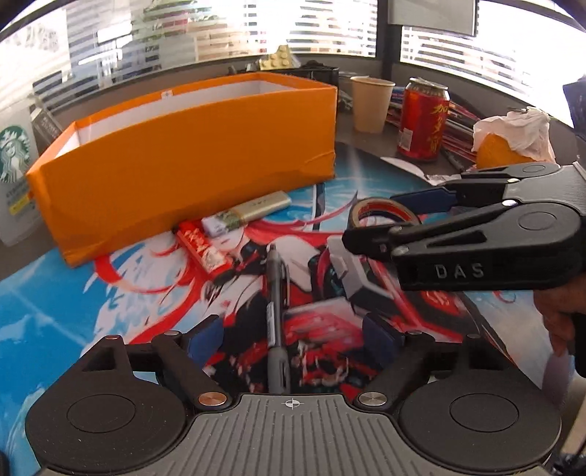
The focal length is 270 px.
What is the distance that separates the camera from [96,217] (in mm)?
180

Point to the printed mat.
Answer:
[73,300]

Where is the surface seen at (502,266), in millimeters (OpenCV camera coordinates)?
(76, 5, 78)

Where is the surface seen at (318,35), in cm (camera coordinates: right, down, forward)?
(5.5, -46.5, 44.9)

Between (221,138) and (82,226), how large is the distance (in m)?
0.14

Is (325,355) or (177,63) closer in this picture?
(325,355)

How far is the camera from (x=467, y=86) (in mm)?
402

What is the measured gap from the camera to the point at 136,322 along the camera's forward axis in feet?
0.53

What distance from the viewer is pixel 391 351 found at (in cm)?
10.1

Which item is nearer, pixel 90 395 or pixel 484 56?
pixel 90 395

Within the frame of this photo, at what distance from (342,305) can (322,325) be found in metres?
0.02

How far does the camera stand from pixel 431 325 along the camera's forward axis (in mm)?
156

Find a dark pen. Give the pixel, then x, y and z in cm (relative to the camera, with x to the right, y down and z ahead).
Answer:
(275,293), at (-1.1, 2.6, 16.7)

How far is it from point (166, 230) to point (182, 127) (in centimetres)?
9.4

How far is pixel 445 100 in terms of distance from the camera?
0.28 metres

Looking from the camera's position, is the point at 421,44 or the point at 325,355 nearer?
the point at 325,355

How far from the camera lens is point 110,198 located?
17.9cm

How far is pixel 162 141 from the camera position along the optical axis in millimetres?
176

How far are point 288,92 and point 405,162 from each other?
0.21 metres
